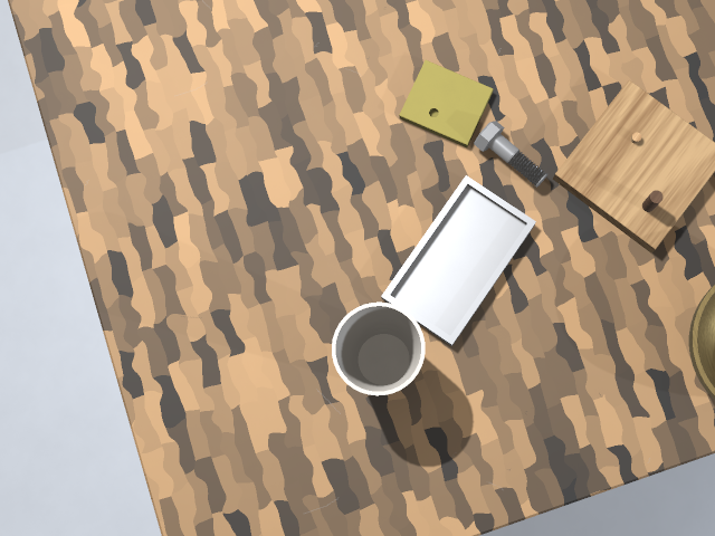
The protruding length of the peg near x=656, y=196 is 33 mm.
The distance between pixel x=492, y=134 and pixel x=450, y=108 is 47 mm.
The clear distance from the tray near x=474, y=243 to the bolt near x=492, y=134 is 26 mm.
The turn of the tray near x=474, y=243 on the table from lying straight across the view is 55 degrees.
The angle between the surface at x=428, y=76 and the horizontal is 0 degrees.
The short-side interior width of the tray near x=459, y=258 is 62 mm.
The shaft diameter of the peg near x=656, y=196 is 11 mm.
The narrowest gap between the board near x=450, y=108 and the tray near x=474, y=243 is 28 mm.
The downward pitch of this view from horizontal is 80 degrees.
